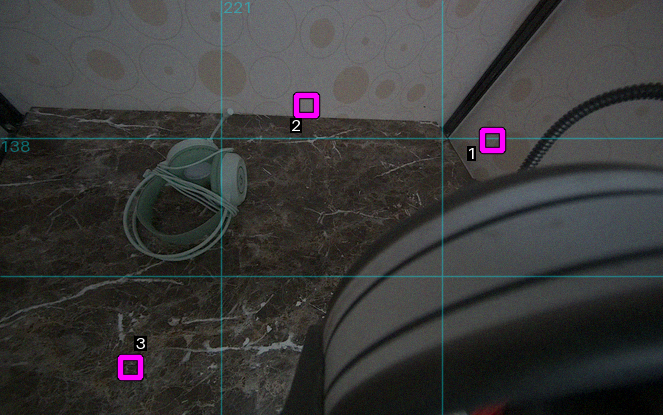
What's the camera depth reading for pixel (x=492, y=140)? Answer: Approx. 74.1 cm.
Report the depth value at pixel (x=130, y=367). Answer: Approx. 33.6 cm.
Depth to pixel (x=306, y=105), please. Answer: Approx. 67.7 cm.
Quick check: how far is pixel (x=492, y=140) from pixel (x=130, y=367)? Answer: Approx. 99.8 cm.
